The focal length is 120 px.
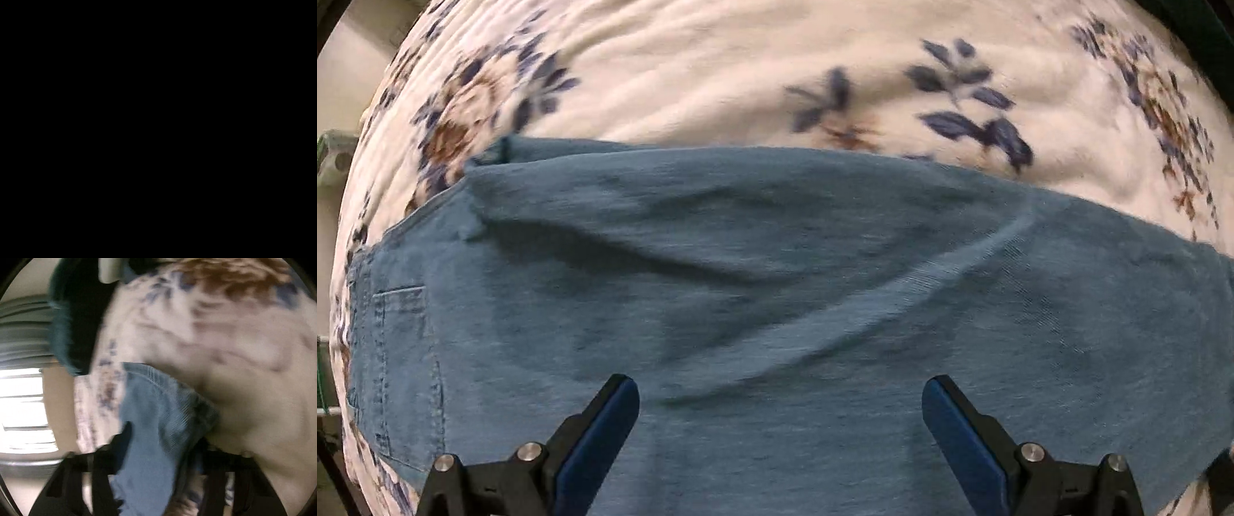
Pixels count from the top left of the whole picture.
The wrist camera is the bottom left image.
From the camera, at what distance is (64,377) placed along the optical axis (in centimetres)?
121.9

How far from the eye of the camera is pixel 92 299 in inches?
10.85

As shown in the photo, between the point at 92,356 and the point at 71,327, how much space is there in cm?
14.5

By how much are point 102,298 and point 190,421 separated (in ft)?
1.480

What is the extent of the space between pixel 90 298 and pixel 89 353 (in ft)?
0.671

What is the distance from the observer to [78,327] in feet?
0.979

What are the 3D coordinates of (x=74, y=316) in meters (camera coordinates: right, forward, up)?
(-0.269, 0.269, 0.249)

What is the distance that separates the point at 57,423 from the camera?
1.288 m

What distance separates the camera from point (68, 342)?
11.71 inches

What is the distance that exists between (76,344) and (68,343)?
3.3 centimetres

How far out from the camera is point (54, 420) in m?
1.254

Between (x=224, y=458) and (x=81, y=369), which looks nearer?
(x=224, y=458)

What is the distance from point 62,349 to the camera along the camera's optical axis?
31.0 centimetres

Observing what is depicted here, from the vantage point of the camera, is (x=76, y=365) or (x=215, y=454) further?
(x=76, y=365)

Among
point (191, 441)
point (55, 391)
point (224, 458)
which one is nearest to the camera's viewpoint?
point (224, 458)

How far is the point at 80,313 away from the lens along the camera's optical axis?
10.95 inches

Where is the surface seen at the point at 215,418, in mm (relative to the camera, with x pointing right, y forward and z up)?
(42, 81, -19)
